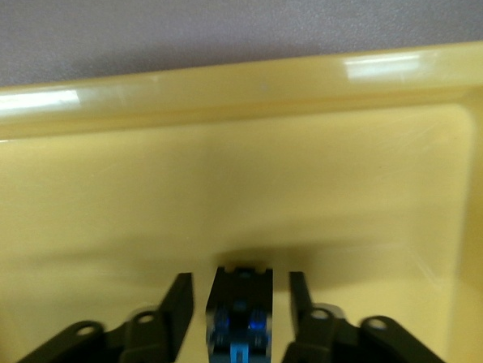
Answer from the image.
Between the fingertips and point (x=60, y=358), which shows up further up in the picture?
the fingertips
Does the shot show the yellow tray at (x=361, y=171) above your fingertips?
yes
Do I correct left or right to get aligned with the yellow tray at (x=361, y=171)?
right
